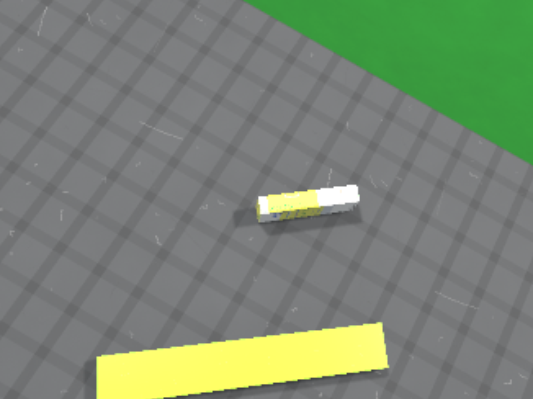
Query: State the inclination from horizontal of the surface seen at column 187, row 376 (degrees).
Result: 0
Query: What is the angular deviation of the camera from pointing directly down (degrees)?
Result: 17
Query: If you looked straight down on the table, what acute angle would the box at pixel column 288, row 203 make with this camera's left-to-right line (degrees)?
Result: 9
